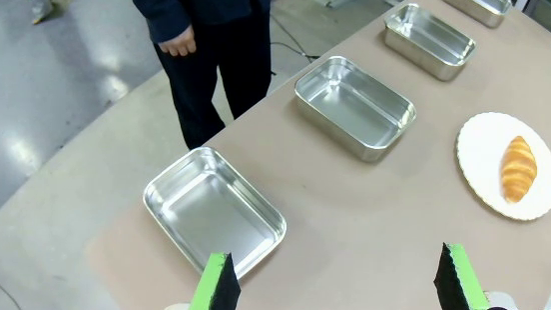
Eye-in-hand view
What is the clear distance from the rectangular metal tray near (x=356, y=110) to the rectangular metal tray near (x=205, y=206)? roughly 147 mm
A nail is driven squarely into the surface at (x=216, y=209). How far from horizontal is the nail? roughly 88°
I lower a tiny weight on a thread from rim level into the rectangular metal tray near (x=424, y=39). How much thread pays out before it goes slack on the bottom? roughly 48 mm
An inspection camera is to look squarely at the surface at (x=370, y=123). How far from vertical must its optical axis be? roughly 3°
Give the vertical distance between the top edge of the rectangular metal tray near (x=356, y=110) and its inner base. roughly 48 mm
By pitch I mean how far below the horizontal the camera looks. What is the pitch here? roughly 58°
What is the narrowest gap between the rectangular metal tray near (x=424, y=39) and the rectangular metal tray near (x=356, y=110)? roughly 132 mm
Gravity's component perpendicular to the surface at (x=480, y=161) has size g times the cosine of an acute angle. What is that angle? roughly 4°
